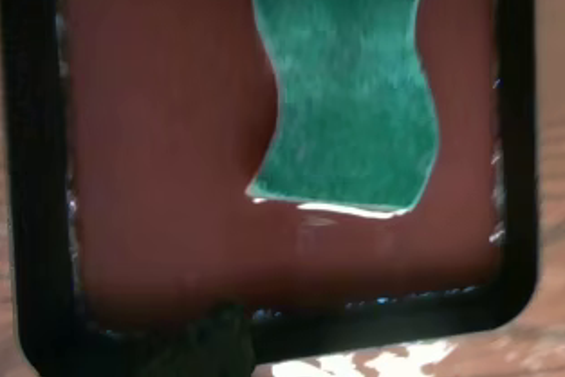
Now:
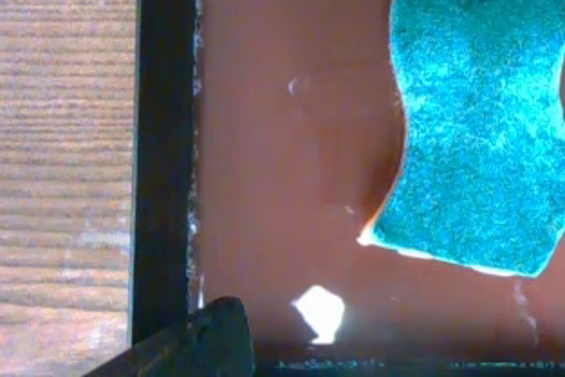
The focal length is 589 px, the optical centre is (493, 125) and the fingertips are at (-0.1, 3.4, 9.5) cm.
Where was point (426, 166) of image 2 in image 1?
[300, 120]
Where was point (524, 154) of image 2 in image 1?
[388, 101]
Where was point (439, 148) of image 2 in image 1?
[310, 103]
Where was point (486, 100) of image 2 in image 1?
[348, 56]
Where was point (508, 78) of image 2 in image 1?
[366, 35]
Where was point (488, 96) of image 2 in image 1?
[350, 52]
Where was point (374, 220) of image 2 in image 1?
[256, 175]
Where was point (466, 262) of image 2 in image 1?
[346, 201]
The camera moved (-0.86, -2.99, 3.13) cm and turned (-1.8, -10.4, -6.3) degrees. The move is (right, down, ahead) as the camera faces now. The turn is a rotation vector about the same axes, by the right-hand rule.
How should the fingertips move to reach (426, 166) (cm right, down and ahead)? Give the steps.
In image 1: (300, 120)
Lens distortion: small
Corrected for the turn = (300, 120) rotated by (1.8, 10.4, 6.3) degrees = (415, 87)
Disparity in y = 87 − 166 = -79 px
Pixels from centre = 87 − 125 = -38 px
Depth = (focal length × move down − pixels from centre × move ahead) ÷ disparity = (589 × (-2.99) − (-38) × 3.13) ÷ (-79) = (-1761.11 − (-118.94)) ÷ (-79) = -1642.17 ÷ (-79) = 20.8 cm
Right of the camera = (x − centre x) × depth ÷ focal length = (426 − 493) × 20.8 ÷ 589 = -2.4 cm
Down from the camera = (y − centre y) × depth ÷ focal length = (166 − 125) × 20.8 ÷ 589 = 1.4 cm
From the fingertips = (right, down, depth) − fingertips = (-2.4, 1.4, 20.8) − (-0.1, 3.4, 9.5) = (-2.3, -2.0, 11.3) cm
Between the fingers? no
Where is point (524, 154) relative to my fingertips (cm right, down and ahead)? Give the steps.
In image 1: (388, 101)
Lens distortion: small
Corrected for the turn = (388, 101) rotated by (1.8, 10.4, 6.3) degrees = (500, 78)
Disparity in y = 78 − 154 = -76 px
Pixels from centre = 78 − 125 = -47 px
Depth = (focal length × move down − pixels from centre × move ahead) ÷ disparity = (589 × (-2.99) − (-47) × 3.13) ÷ (-76) = (-1761.11 − (-147.11)) ÷ (-76) = -1614 ÷ (-76) = 21.2 cm
Right of the camera = (x − centre x) × depth ÷ focal length = (524 − 493) × 21.2 ÷ 589 = 1.1 cm
Down from the camera = (y − centre y) × depth ÷ focal length = (154 − 125) × 21.2 ÷ 589 = 1.0 cm
From the fingertips = (right, down, depth) − fingertips = (1.1, 1.0, 21.2) − (-0.1, 3.4, 9.5) = (1.2, -2.4, 11.7) cm
Between the fingers? no
